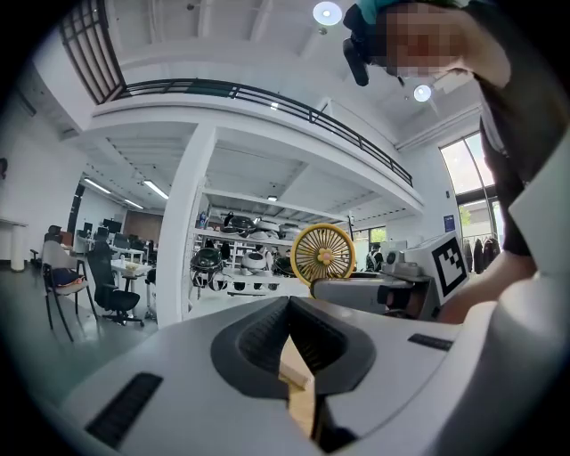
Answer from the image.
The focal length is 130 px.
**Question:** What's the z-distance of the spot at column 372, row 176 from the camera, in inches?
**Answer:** 82.9 inches.

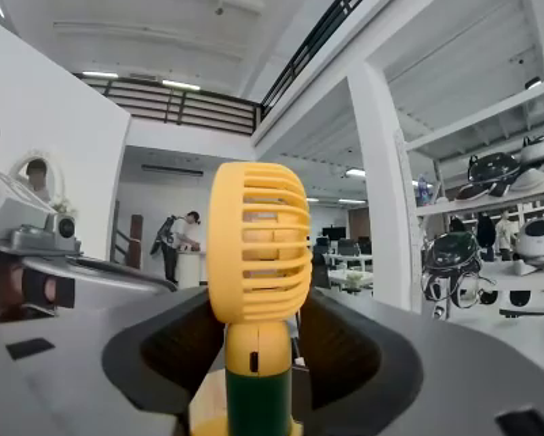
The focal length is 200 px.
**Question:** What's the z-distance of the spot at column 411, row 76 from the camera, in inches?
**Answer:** 65.1 inches.

